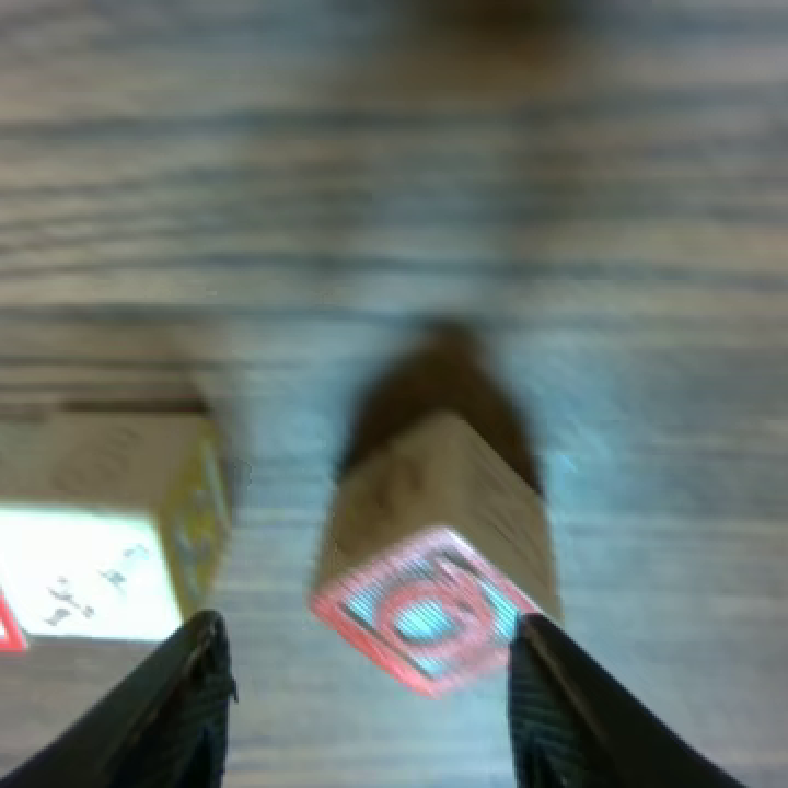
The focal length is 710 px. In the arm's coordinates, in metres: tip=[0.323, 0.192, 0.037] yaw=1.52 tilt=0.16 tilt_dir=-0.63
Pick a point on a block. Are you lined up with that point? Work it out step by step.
Block: at (438, 568)
Spot straight below the gripper: (375, 555)
Offset right in the image ≈ 0.010 m
Offset up in the image ≈ 0.001 m
Image right, in the arm's axes = (cos(yaw), sin(yaw)) = (cos(1.52), sin(1.52)) = (0.051, 0.999)
Image up, in the arm's axes = (-sin(yaw), cos(yaw)) = (-0.999, 0.051)
Move = offset right × image right + offset up × image up = 0.010 × (0.051, 0.999) + 0.001 × (-0.999, 0.051) = (0.000, 0.010) m
New position = tip + move = (0.323, 0.192) + (0.000, 0.010) = (0.323, 0.202) m
Length of the move = √(0.000² + 0.010²) = 0.010 m
Lined up (within 0.02 m)? 0.010 < 0.02, so yes
